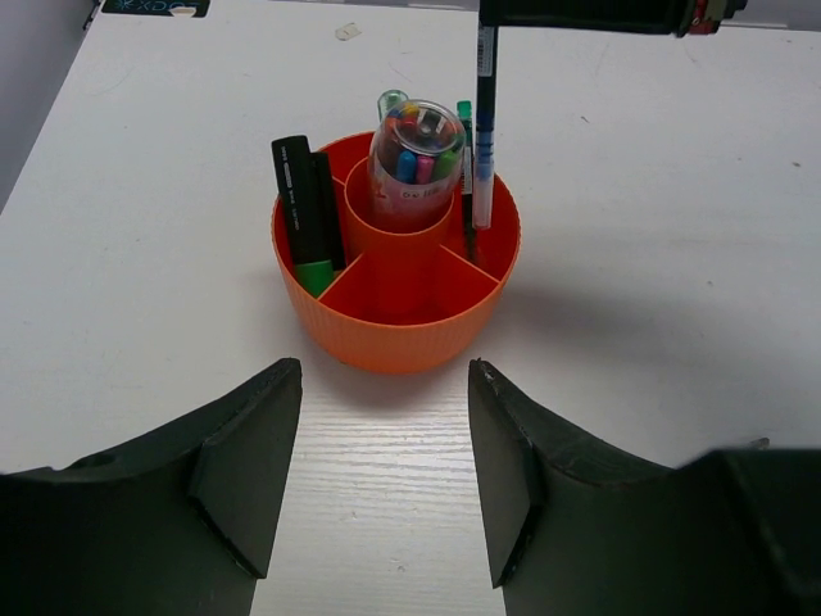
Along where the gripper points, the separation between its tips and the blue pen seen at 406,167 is 5.2 inches.
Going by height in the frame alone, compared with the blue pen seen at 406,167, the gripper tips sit lower.
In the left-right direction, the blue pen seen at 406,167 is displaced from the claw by 0.3 inches right.
